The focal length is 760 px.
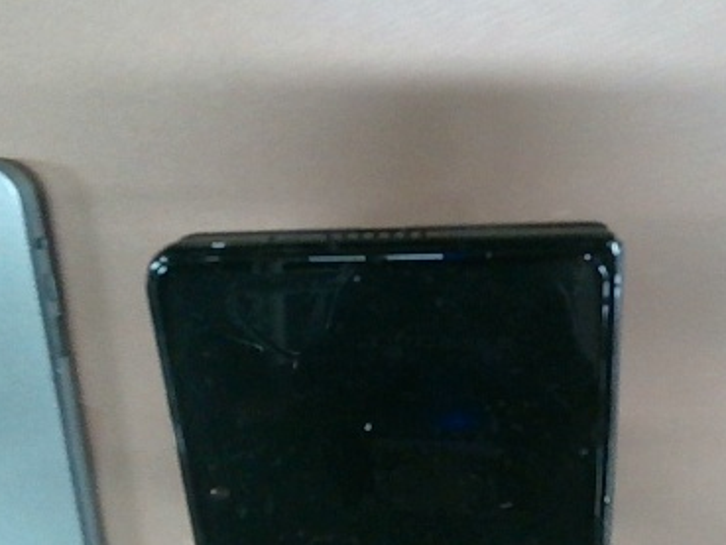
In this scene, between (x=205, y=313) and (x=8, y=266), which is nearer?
(x=205, y=313)

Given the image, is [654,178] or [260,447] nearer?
[260,447]

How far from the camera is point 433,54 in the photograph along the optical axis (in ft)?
0.607

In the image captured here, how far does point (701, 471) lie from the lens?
20.1 centimetres

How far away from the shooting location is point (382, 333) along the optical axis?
0.370 feet

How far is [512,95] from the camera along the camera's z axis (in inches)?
7.24

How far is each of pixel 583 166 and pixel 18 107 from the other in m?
0.141

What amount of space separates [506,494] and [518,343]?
25 millimetres

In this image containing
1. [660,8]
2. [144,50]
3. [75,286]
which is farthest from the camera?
[75,286]

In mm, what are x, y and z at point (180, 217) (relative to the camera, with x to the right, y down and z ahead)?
(-47, -14, 208)

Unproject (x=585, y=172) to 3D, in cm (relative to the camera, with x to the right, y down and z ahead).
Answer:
(5.5, -2.5, 18.6)

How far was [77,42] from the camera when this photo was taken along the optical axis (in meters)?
0.200

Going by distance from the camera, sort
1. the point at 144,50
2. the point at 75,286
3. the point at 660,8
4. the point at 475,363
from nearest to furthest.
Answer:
the point at 475,363
the point at 660,8
the point at 144,50
the point at 75,286

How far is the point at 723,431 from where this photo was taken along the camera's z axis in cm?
19.7

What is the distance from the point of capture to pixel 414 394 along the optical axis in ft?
0.375

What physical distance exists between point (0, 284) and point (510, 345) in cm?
15.3

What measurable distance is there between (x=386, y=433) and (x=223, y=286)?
33 mm

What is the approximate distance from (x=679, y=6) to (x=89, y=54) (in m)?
0.141

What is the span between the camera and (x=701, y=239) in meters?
0.184

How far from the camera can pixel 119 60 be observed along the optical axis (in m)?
0.199

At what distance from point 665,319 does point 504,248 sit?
0.344 feet

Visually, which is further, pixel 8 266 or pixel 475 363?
pixel 8 266

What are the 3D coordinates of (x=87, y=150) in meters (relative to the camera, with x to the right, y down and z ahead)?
(-0.069, -0.030, 0.207)
